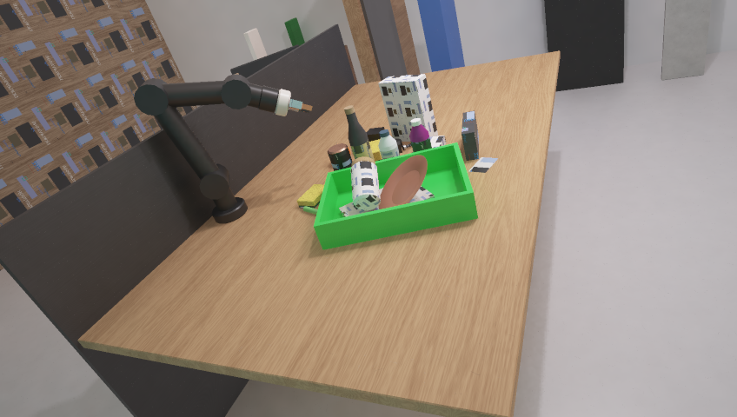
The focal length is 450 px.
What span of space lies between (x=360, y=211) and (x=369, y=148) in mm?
264

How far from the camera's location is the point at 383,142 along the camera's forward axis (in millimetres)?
1374

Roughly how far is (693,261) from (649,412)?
0.650 metres

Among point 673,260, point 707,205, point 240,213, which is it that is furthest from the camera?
point 707,205

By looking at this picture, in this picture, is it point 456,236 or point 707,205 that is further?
point 707,205

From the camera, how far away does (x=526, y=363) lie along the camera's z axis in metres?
1.406

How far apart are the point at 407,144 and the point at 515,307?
87.5 cm

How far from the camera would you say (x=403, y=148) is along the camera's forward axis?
153.5 cm

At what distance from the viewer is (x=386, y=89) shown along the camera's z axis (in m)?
1.526

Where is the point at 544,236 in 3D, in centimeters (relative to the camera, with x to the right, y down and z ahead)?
(74.4, 11.9, 189.2)

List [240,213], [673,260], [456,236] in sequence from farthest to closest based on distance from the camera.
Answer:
1. [673,260]
2. [240,213]
3. [456,236]

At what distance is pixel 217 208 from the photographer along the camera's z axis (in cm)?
145.0

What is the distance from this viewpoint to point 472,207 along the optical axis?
1.072 metres

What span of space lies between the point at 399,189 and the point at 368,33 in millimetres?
1643

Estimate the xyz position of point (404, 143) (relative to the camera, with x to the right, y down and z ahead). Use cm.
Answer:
(12.9, -23.1, 159.4)

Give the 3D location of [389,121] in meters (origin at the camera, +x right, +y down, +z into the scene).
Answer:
(0.076, -0.312, 1.599)

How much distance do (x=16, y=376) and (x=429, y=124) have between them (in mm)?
2193

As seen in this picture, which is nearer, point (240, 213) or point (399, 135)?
point (240, 213)

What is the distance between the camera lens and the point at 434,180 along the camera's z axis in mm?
1303

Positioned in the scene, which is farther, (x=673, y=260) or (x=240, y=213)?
(x=673, y=260)

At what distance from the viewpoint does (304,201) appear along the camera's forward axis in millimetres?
1370

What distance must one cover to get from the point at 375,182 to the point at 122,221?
27.64 inches

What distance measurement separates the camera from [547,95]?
1.612 m
